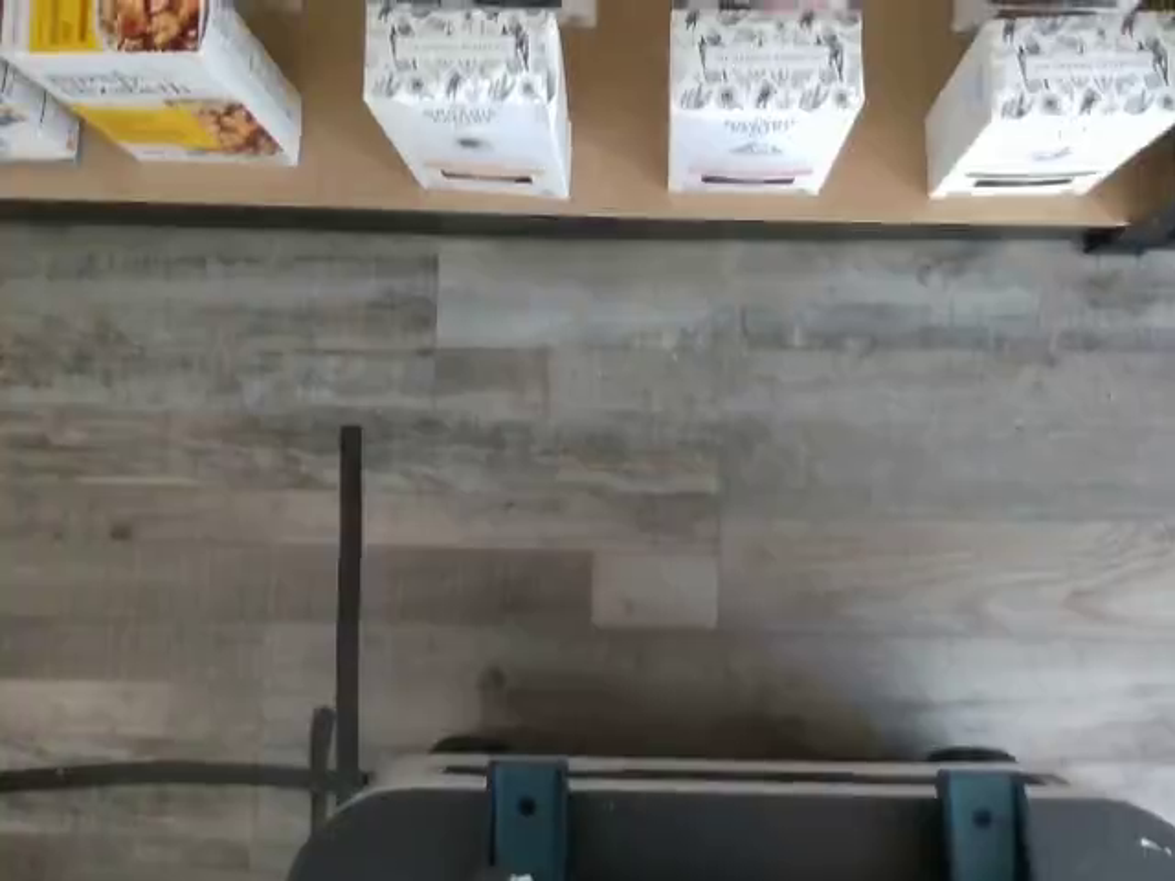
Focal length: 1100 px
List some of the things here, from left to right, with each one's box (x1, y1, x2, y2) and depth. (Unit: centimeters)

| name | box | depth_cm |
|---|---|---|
| white yellow food box | [0, 0, 301, 165] | 73.5 |
| white cardboard box | [0, 61, 79, 162] | 84.7 |
| white cardboard box | [364, 0, 571, 198] | 70.7 |
| white cardboard box | [670, 9, 865, 195] | 70.0 |
| white cardboard box | [925, 13, 1175, 198] | 69.3 |

